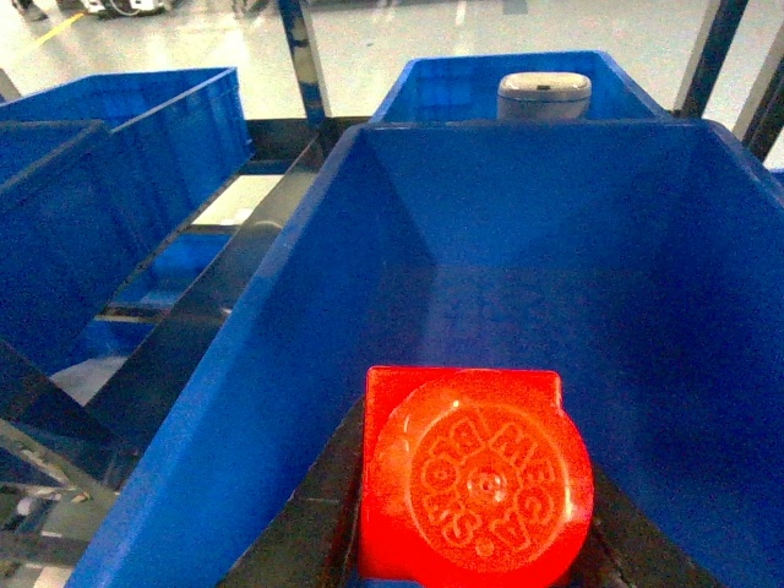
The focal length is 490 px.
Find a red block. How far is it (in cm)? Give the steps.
Position in the image: (473, 472)
Edges: (363, 476), (593, 481)
Span in pixels = √((593 − 363)² + (481 − 476)²) = 230 px
Real span ≈ 3.1 cm
Distance from the camera = focal length × real span ÷ span in pixels = 490 × 3.1 ÷ 230 = 6.6 cm
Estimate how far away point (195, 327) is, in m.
0.519
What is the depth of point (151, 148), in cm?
66.6
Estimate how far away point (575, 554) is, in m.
0.063
